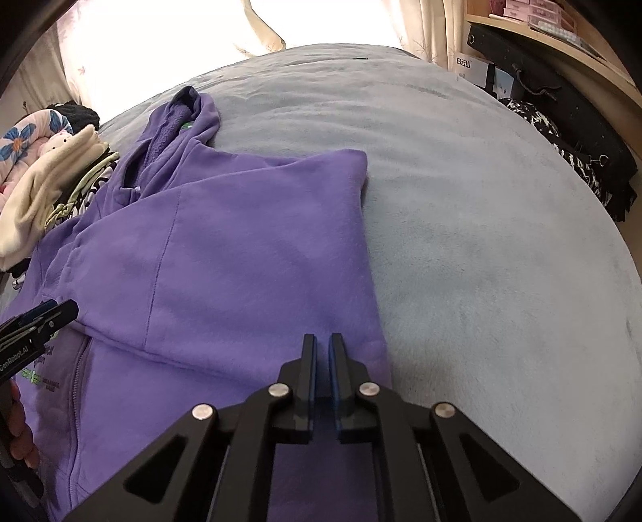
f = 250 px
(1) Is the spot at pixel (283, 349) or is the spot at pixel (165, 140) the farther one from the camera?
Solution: The spot at pixel (165, 140).
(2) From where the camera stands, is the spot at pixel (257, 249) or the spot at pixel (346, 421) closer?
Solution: The spot at pixel (346, 421).
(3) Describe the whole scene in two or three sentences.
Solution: A purple hooded top lies partly folded on a grey bed cover, with black gripper jaws in front of it and part of a hand and another black tool at the left edge. A pile of other clothes or fabrics sits at the left, and bright windows with pale curtains are at the back. On the right is a wooden shelf with pink drawers on it and a black case below.
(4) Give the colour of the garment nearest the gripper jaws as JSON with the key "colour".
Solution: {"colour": "purple"}
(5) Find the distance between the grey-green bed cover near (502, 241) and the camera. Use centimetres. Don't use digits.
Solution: Sixteen centimetres.
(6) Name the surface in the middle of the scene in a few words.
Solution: A bed with a soft cover
